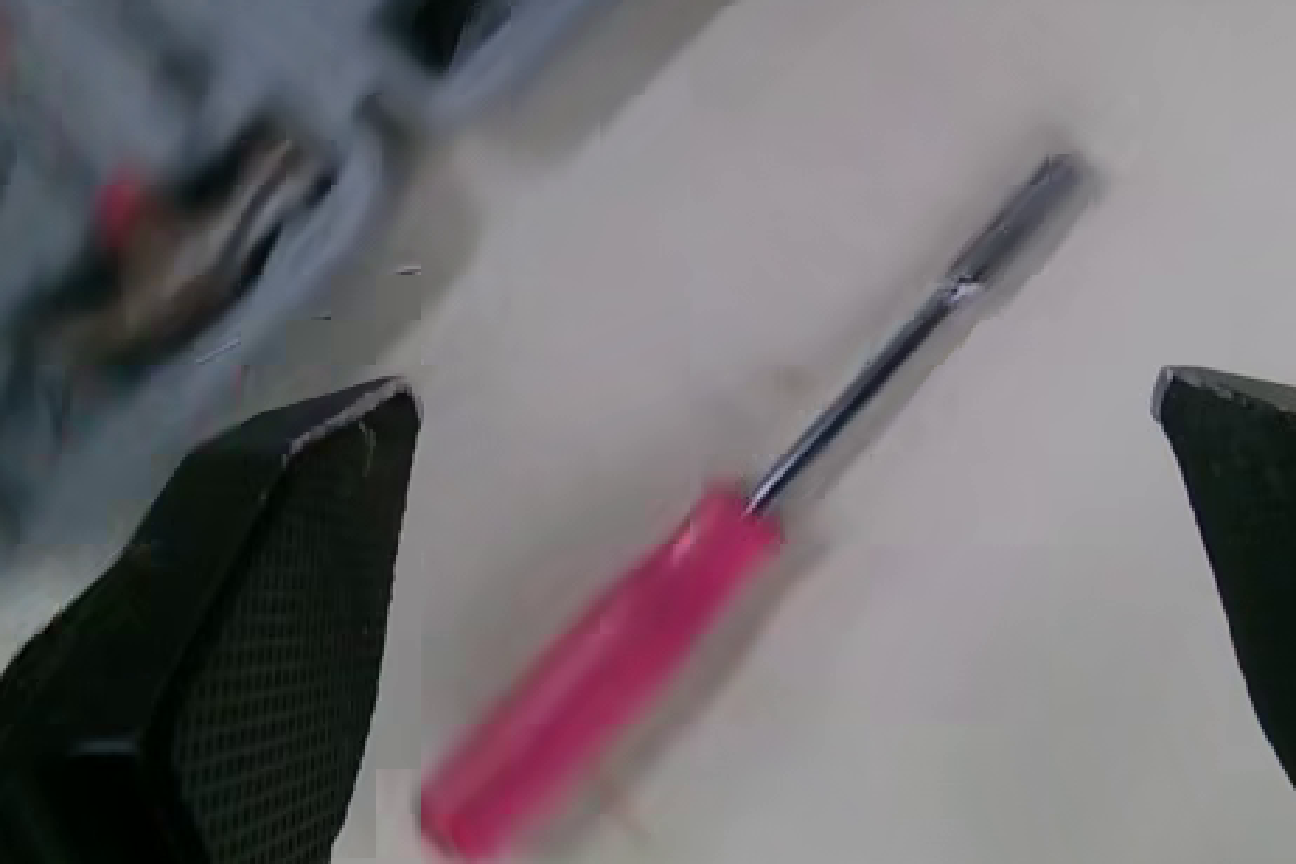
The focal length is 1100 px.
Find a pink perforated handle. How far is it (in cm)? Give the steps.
Pixel: (607, 671)
Opposite edges: (440, 848), (752, 514)
Size in pixels = sqrt((752 - 440)^2 + (848 - 514)^2) = 457 px
Real size ≈ 8.4 cm
Depth = focal length * real size / size in pixels = 1100 * 8.4 / 457 = 20.2 cm
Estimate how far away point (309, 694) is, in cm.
7.3
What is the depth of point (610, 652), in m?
0.196
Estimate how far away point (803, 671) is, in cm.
20.1
